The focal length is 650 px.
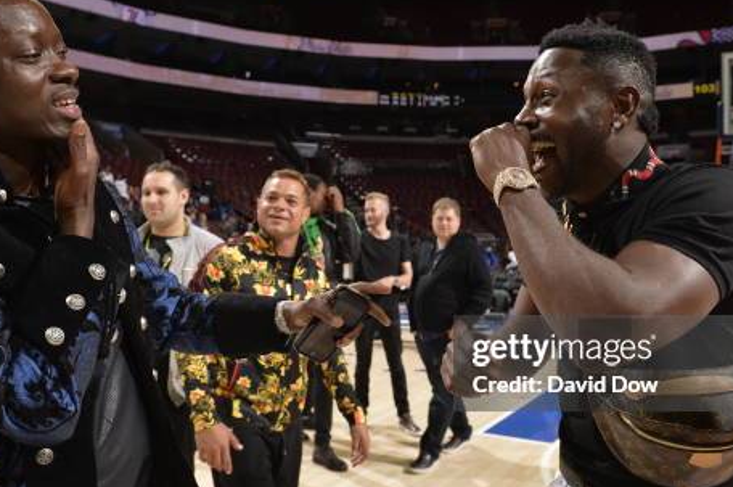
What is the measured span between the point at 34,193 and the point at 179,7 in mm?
24316

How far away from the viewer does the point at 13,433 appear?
0.94 m

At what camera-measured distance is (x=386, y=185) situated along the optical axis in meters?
25.5

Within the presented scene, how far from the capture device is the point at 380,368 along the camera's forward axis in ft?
27.3

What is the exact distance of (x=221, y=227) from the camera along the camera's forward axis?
16797mm

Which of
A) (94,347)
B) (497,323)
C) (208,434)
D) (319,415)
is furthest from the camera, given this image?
(319,415)

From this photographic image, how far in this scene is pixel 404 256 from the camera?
5715 millimetres

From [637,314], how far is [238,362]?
1.79 m

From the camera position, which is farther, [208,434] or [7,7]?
[208,434]

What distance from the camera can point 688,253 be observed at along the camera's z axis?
3.70 feet

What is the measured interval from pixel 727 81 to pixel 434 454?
5.84m

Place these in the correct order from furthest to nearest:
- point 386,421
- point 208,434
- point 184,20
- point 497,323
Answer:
point 184,20 → point 386,421 → point 208,434 → point 497,323

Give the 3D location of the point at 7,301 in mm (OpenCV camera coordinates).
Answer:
(-559, 90, 1014)

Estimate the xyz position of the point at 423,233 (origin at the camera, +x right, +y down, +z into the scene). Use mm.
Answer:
(1945, -325, 22295)

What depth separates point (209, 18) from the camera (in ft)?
75.2

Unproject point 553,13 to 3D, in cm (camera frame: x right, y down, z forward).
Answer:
(713, -874, 2505)

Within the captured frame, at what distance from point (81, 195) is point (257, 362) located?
1.58 meters

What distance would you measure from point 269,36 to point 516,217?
23398 mm

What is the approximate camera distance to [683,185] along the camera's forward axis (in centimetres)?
123

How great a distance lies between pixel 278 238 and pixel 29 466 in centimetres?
177

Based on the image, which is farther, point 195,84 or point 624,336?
point 195,84

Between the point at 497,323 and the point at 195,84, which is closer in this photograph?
the point at 497,323

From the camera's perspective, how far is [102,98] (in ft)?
72.8
